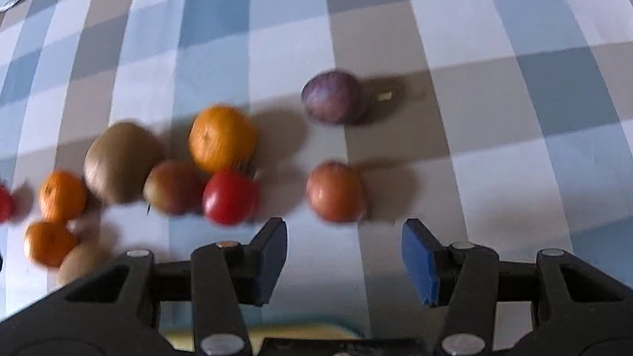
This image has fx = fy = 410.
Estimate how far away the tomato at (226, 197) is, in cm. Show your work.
Physical size ≈ 3.4 cm
Edge pixels: (202, 197), (258, 197)
Size in pixels = 258 - 202 = 56 px
Depth = focal length × physical size / size in pixels = 410 × 3.4 / 56 = 24.9 cm
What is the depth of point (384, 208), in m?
0.247
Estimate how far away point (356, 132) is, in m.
0.270
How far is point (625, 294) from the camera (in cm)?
6.2
